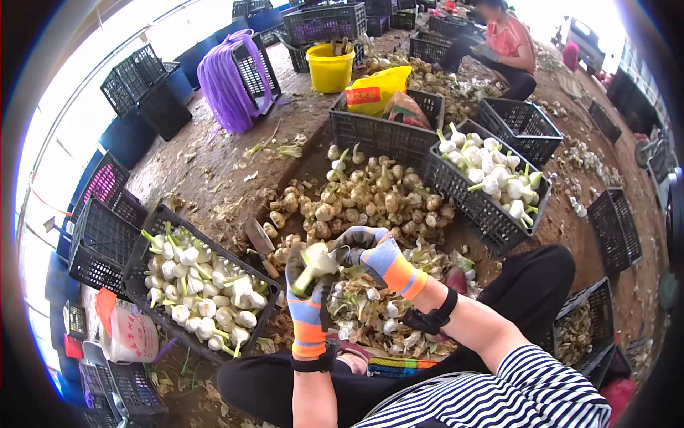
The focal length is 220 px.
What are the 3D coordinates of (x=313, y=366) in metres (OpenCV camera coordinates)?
(-0.061, 0.230, 0.296)

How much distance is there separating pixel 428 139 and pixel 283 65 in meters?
1.391

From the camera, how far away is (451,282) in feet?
2.081

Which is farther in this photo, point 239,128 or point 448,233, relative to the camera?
point 239,128

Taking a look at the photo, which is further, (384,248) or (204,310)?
(204,310)

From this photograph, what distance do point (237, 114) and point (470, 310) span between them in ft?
3.828

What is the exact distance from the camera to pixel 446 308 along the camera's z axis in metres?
0.293

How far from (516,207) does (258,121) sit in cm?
122.1

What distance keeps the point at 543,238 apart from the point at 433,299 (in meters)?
0.811

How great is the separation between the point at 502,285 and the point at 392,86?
789 mm

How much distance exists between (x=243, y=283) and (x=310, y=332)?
0.951 ft

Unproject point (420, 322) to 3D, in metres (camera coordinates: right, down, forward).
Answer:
(0.119, 0.170, 0.336)

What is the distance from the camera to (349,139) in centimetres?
88.5

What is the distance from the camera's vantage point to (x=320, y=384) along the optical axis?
0.291 m

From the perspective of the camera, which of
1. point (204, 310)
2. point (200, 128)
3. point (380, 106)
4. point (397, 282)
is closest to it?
point (397, 282)

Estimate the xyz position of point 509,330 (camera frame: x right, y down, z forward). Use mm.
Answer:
(248, 167, 247)

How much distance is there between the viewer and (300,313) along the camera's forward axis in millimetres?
309

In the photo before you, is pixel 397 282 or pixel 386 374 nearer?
pixel 397 282

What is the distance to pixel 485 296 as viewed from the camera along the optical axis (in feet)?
1.410

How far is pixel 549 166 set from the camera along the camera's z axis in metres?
0.873

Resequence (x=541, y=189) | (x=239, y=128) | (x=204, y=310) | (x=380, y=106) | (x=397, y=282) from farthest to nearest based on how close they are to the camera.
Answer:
(x=239, y=128) > (x=380, y=106) > (x=541, y=189) > (x=204, y=310) > (x=397, y=282)

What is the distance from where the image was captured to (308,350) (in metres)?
0.295

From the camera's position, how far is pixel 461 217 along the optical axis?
2.458 feet
